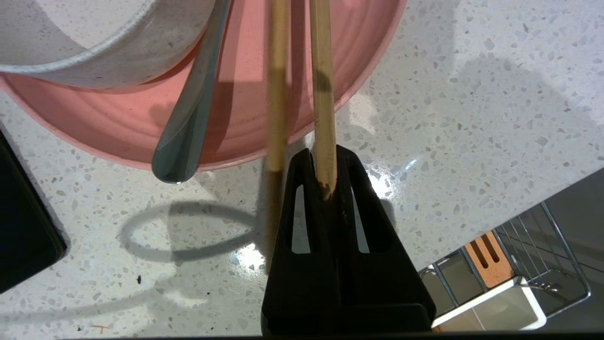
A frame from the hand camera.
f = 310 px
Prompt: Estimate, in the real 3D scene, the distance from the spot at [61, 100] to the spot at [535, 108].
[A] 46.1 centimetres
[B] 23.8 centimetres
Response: B

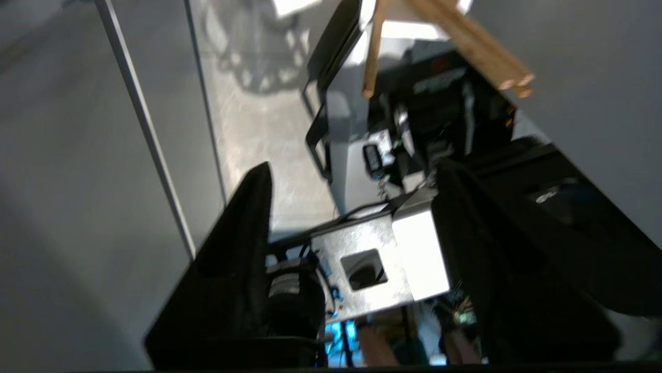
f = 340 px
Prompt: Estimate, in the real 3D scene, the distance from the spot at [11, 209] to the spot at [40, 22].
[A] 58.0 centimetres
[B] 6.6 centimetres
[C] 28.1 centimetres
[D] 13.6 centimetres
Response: D

